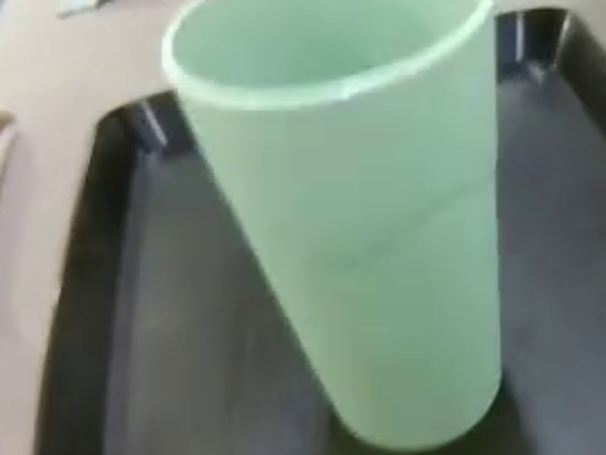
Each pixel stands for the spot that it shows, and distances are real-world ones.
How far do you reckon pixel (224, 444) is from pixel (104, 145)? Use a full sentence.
Taking depth into account, pixel (224, 444) and pixel (104, 145) are 21.3 cm apart.
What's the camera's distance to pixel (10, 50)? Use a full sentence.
From where the picture was taken, pixel (10, 50) is about 65.3 cm away.
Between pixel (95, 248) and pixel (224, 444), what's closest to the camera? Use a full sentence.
Of pixel (95, 248) and pixel (224, 444), the shallower in depth is pixel (224, 444).
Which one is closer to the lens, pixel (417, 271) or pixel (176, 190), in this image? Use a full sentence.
In this photo, of pixel (417, 271) and pixel (176, 190), the one closer to the camera is pixel (417, 271).
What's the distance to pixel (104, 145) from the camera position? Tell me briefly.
The distance from the camera to pixel (104, 145) is 46.3 cm.
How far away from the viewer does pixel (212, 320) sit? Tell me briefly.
The range from the camera to pixel (212, 320) is 36.7 cm.
